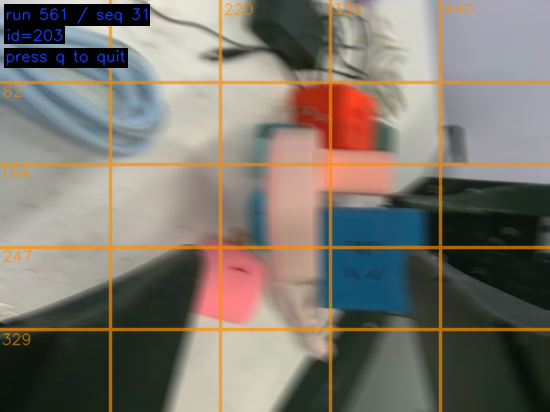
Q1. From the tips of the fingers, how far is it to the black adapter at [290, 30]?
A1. ~22cm

